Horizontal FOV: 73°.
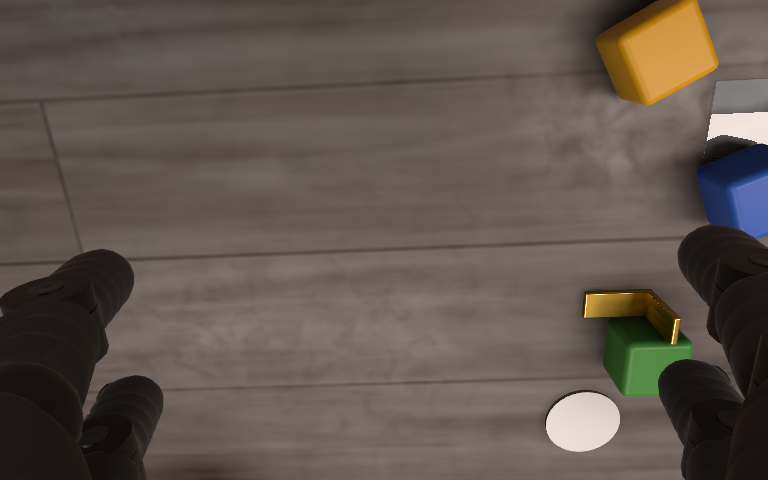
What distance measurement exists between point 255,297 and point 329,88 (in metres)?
0.199

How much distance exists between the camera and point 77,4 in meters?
0.393

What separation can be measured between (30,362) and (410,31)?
368mm

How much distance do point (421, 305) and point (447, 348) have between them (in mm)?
52

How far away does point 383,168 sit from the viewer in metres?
0.433

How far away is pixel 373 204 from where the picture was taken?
0.444 m

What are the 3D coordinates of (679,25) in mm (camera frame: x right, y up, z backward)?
(195, 141, -344)

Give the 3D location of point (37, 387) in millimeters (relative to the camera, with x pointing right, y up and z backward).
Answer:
(-49, -21, -74)

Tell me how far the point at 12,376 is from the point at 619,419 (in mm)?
545

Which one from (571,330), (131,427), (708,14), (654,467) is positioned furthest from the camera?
(654,467)

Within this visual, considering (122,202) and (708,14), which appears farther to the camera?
(122,202)

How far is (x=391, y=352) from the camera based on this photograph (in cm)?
49.5

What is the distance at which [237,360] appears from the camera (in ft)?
1.646

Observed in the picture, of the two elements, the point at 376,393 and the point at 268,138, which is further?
the point at 376,393

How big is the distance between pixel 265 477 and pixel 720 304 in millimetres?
549

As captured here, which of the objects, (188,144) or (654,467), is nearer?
(188,144)

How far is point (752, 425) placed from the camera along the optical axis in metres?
0.063

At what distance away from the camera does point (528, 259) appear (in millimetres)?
459

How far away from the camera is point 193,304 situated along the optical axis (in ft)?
1.579

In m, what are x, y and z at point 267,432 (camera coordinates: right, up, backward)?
(-0.119, -0.196, -0.532)

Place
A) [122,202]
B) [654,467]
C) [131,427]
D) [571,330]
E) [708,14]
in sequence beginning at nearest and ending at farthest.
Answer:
[131,427], [708,14], [122,202], [571,330], [654,467]

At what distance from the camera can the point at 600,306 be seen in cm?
46.7

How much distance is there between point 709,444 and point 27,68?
49.4 cm
